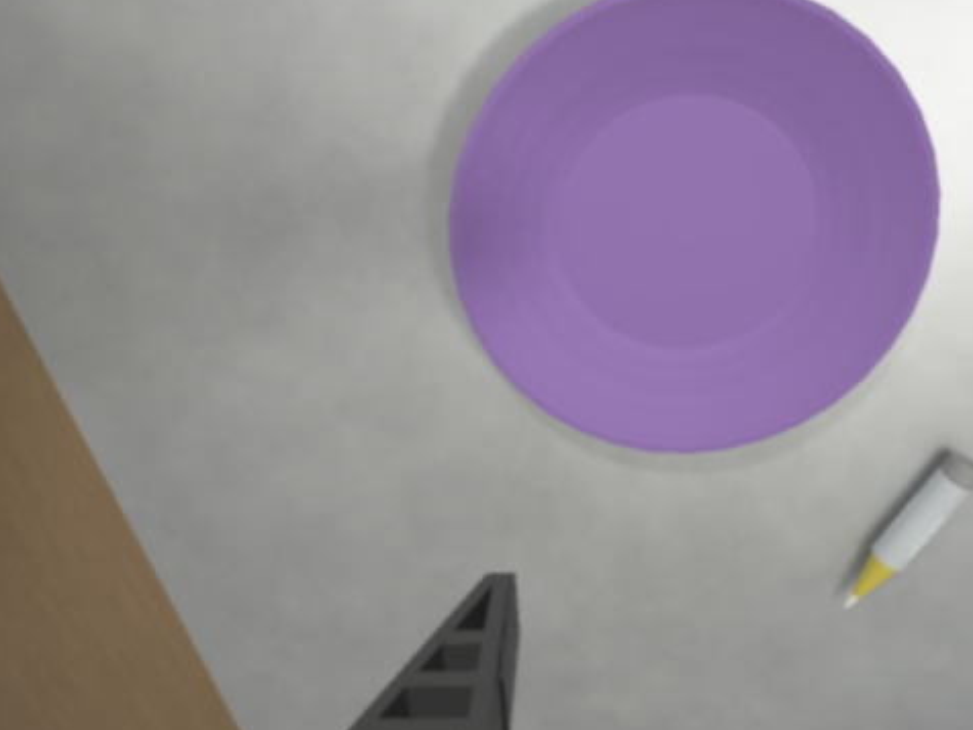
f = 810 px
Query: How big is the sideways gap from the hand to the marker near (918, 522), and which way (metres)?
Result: right by 0.115 m
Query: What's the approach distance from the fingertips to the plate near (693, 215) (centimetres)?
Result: 19.9 cm
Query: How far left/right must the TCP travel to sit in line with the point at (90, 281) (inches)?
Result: left by 9.0 in
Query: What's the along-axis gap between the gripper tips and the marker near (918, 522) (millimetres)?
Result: 186 mm
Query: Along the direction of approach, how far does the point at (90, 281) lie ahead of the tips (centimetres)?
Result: 20.6 cm
